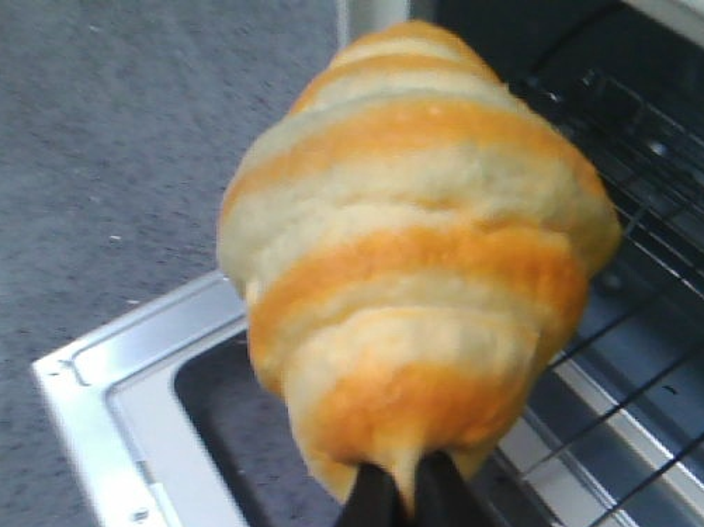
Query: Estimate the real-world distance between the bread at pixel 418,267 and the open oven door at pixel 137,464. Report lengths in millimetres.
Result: approx. 186 millimetres
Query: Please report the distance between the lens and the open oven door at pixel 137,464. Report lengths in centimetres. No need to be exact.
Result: approx. 25 centimetres
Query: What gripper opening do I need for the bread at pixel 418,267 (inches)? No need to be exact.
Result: approx. 3 inches
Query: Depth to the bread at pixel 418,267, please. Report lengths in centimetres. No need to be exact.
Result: approx. 11 centimetres
